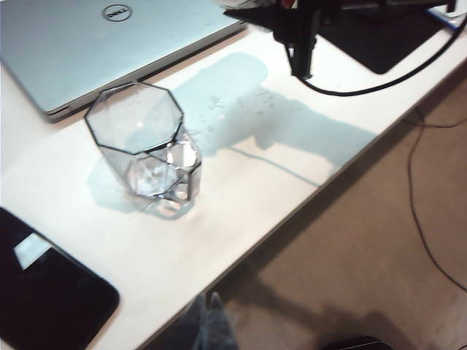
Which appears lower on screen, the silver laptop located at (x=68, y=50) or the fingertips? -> The fingertips are lower in the image.
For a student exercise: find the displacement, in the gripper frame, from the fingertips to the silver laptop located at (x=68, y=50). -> Shift 21 cm left, 1 cm up and 39 cm forward.
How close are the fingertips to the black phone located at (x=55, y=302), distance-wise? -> About 26 cm.
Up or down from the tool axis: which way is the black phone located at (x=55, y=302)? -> For pointing at the black phone located at (x=55, y=302), the required vertical shift in the gripper frame is down.
